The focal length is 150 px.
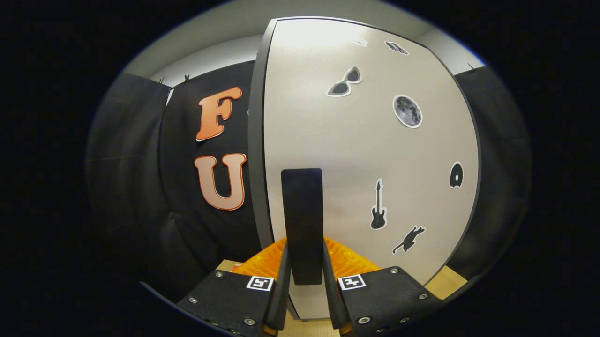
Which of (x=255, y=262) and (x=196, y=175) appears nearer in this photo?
(x=255, y=262)

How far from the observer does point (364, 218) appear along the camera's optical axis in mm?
139

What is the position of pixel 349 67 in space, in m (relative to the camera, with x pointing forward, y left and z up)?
(0.125, -0.051, 0.138)

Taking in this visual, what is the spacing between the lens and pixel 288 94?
13.0 cm

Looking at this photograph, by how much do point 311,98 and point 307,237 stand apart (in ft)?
0.46

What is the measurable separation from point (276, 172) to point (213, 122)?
69.6 centimetres

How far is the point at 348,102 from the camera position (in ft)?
0.42

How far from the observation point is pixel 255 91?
0.429ft

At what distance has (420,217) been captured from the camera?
0.448 ft

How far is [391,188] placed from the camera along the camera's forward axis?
0.14 m

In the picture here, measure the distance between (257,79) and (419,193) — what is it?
0.747ft

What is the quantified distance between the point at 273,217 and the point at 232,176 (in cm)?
56.7

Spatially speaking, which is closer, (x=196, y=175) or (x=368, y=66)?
(x=368, y=66)

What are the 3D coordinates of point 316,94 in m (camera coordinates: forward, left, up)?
(0.130, -0.012, 0.089)

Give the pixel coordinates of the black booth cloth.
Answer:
[140,178]

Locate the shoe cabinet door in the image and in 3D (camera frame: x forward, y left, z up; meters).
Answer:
(365, 154), at (0.134, -0.058, 0.021)

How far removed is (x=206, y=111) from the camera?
613 mm

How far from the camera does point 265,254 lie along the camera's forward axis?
10.1 centimetres

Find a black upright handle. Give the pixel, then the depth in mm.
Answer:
(302,215), 111 mm

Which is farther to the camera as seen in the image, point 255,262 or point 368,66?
point 368,66
